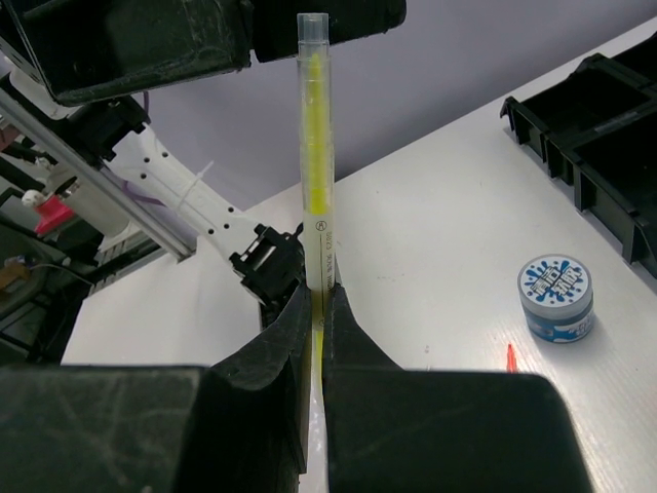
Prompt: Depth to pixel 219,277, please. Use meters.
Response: 0.737m.

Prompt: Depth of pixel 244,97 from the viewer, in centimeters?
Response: 67.1cm.

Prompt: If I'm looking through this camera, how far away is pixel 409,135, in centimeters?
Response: 76.8cm.

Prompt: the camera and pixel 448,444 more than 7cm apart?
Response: No.

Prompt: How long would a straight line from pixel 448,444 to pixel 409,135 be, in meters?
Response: 0.781m.

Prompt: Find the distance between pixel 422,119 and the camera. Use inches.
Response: 29.7in.

